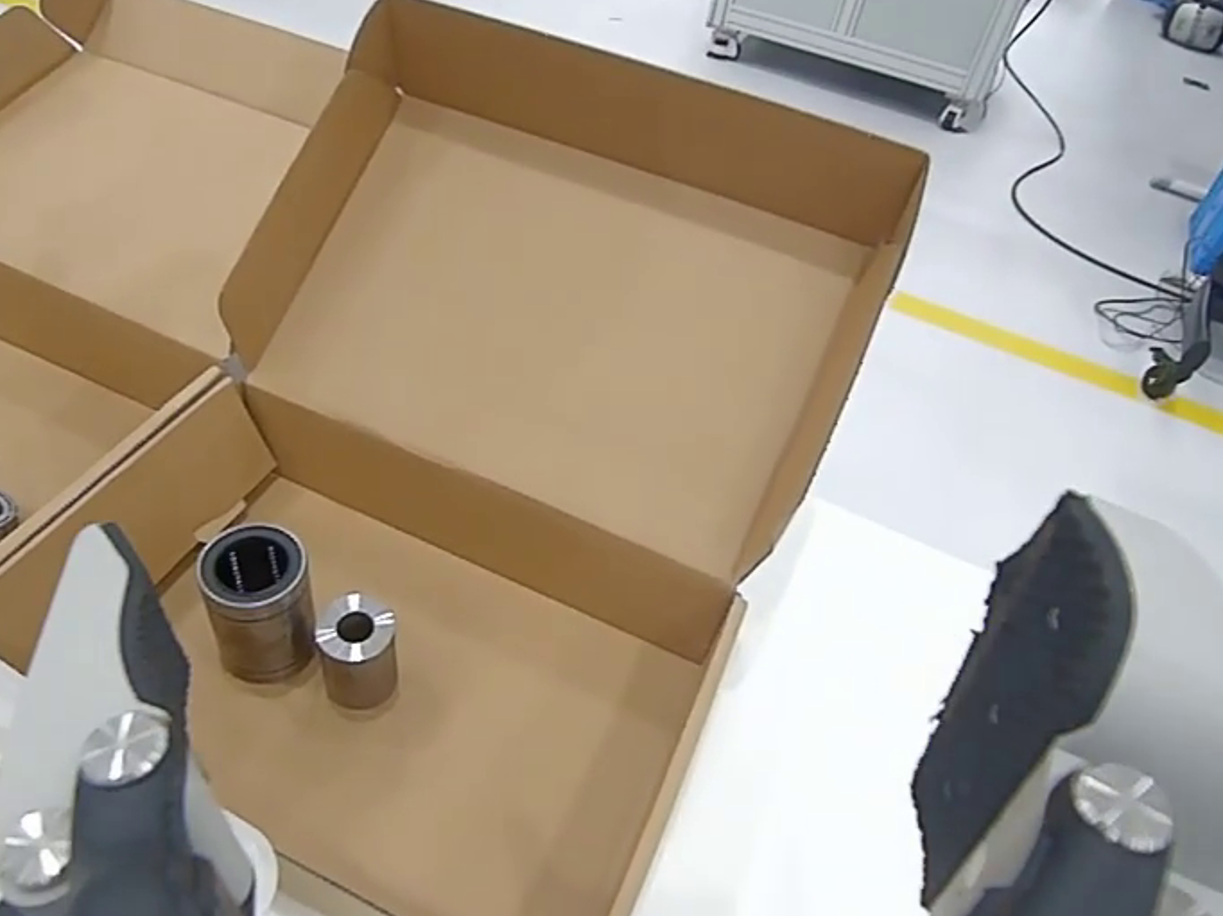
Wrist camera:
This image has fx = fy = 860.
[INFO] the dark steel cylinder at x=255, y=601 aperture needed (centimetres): 5
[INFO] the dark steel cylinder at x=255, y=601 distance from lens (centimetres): 40
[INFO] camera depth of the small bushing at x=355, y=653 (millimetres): 408
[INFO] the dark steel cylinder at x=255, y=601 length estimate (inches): 3
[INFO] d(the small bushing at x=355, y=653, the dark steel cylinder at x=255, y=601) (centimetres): 5
